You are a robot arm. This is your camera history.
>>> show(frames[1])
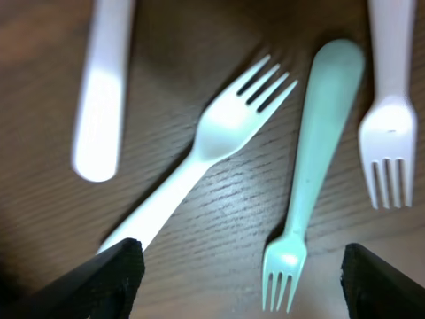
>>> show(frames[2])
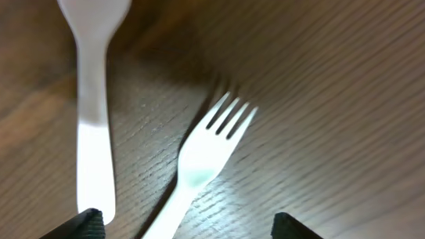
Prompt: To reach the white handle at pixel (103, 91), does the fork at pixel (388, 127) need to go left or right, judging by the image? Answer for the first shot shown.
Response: Left.

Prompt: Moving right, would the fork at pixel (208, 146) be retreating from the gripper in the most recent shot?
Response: Yes.

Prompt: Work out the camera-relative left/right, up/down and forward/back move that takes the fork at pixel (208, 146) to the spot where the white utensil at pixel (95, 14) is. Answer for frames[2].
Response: 5.5 centimeters left, then 6.4 centimeters up, then 2.3 centimeters back.

